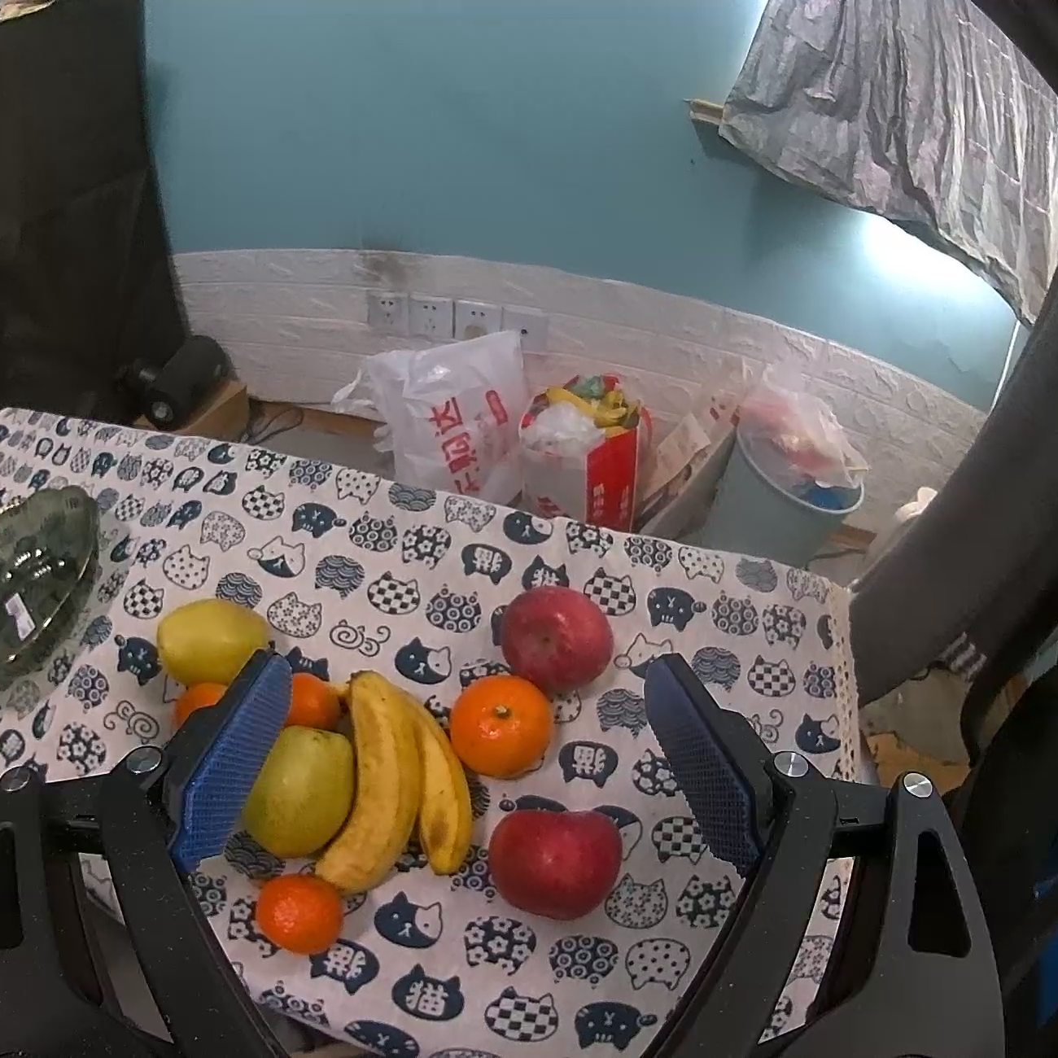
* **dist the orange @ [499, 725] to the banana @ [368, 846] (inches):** 4
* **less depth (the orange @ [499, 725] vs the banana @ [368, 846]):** banana
